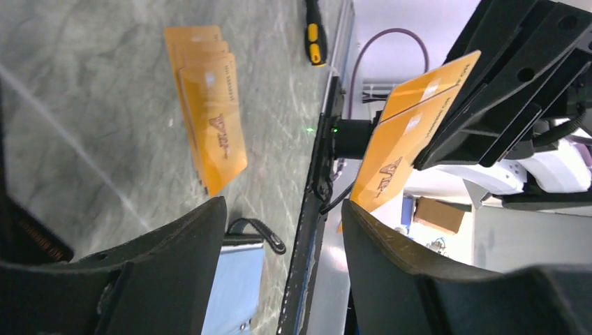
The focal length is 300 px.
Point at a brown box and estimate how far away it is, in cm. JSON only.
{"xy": [436, 216], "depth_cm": 241.0}
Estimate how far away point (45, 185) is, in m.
0.113
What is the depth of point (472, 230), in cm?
245.4
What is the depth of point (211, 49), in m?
0.196
